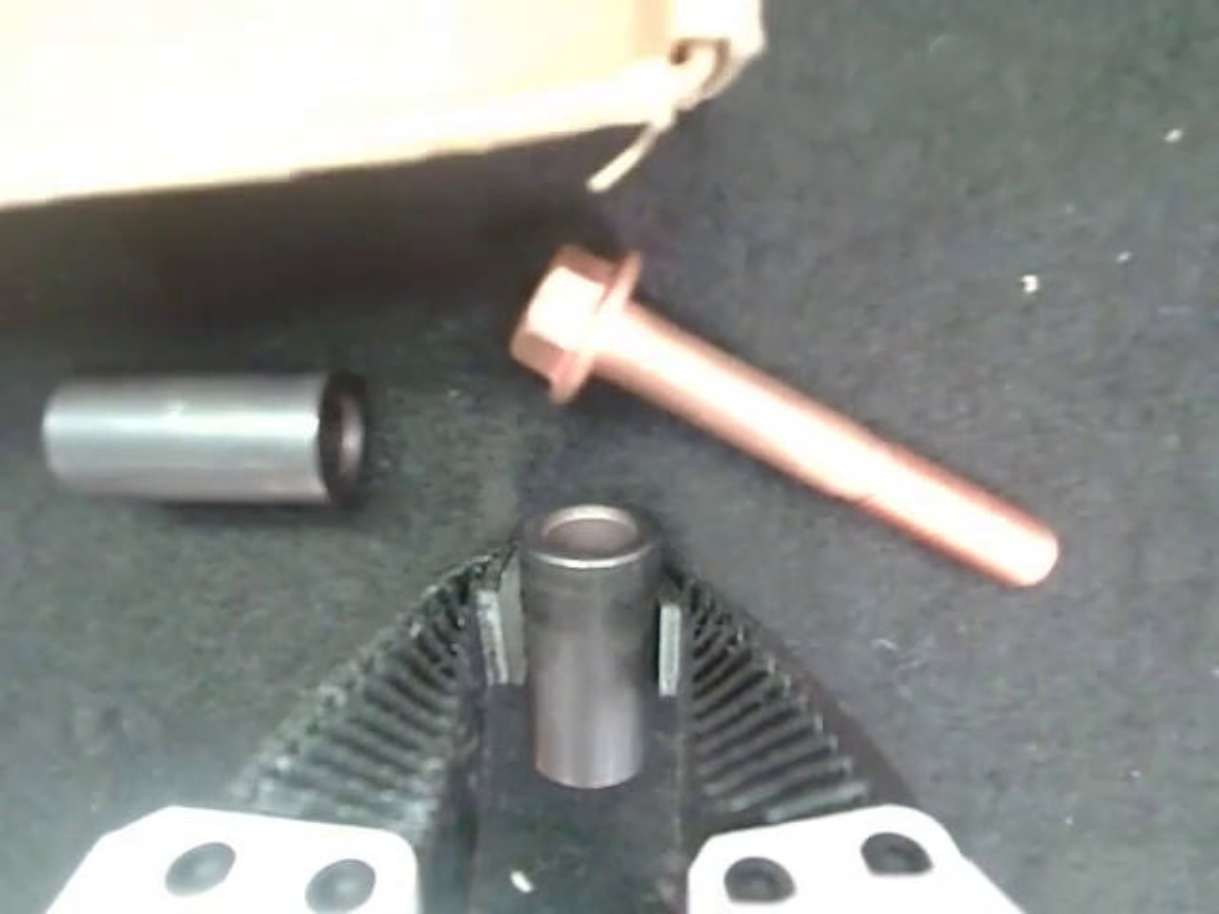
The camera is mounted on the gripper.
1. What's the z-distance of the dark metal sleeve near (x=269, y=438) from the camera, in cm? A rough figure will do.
Looks like 11 centimeters.
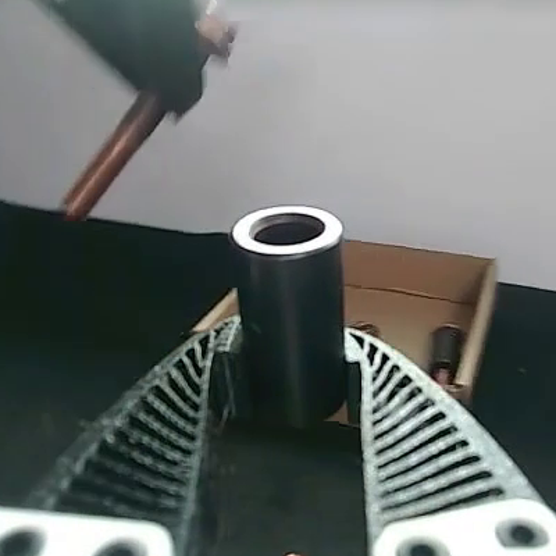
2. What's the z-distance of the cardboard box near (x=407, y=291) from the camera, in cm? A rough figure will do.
Looks like 49 centimeters.
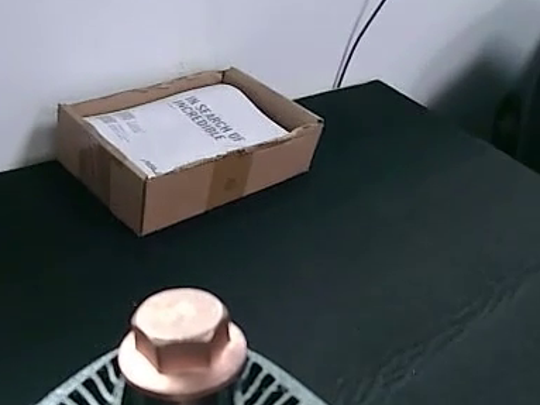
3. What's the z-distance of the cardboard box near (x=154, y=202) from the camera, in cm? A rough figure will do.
Looks like 43 centimeters.
